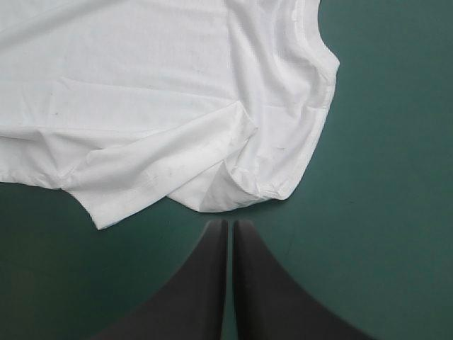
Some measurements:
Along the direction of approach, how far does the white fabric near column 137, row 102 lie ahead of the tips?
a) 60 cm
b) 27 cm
b
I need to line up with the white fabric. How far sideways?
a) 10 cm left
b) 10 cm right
a
